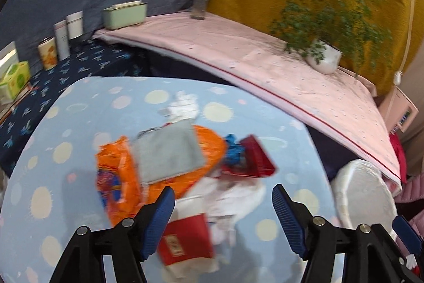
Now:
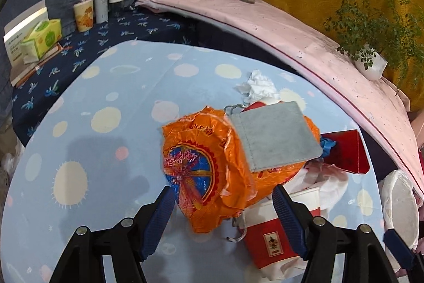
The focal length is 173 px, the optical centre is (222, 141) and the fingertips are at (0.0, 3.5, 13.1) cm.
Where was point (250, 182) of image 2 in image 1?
[140, 192]
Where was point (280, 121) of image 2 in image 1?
[173, 139]
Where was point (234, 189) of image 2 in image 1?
[129, 198]
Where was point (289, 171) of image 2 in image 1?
[186, 181]
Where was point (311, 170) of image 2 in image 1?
[223, 178]
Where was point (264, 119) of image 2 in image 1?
[159, 140]
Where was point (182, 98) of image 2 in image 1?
[114, 128]
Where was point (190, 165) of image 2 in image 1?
[110, 182]
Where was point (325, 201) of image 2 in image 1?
[230, 207]
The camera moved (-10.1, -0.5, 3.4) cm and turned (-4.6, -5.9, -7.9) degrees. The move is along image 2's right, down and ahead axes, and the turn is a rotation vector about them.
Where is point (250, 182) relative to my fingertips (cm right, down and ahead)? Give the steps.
Same point in image 1: (140, 192)
Lens distortion: too large to triangulate
Depth by eye ≈ 13.8 cm
Right of the camera = (x - centre x) * depth / focal length = (250 - 222) * 13.8 / 173 = 2.2 cm
Down from the camera = (y - centre y) * depth / focal length = (182 - 141) * 13.8 / 173 = 3.3 cm
Offset = (right, down, depth) - fingertips = (2.2, 3.3, 13.8) - (0.0, 3.5, 13.1) = (2.2, -0.2, 0.7) cm
Would the fingertips close on that exact spot? maybe
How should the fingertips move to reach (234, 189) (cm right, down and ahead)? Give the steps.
Same point in image 1: (129, 198)
Lens distortion: too large to triangulate
Depth by eye ≈ 13.7 cm
Right of the camera = (x - centre x) * depth / focal length = (234 - 222) * 13.7 / 173 = 1.0 cm
Down from the camera = (y - centre y) * depth / focal length = (189 - 141) * 13.7 / 173 = 3.8 cm
Offset = (right, down, depth) - fingertips = (1.0, 3.8, 13.7) - (0.0, 3.5, 13.1) = (1.0, 0.3, 0.6) cm
Would the fingertips close on that exact spot? yes
